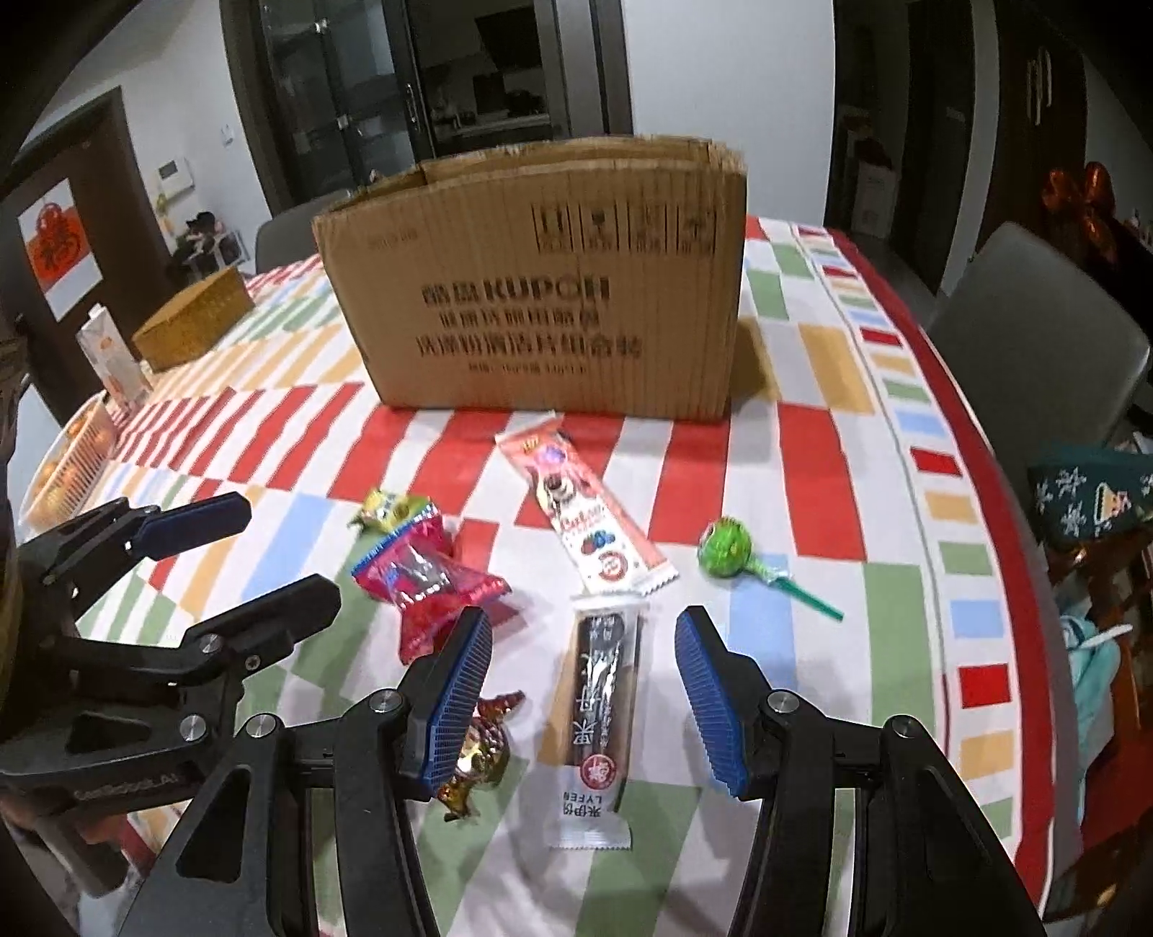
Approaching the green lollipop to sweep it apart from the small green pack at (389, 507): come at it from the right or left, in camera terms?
left
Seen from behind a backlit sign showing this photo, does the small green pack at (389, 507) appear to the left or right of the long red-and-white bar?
right
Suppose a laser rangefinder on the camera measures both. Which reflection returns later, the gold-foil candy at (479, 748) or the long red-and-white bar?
the long red-and-white bar
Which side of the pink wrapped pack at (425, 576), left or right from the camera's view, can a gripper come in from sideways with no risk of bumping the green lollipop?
left
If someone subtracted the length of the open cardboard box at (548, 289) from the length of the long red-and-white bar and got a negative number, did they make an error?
no
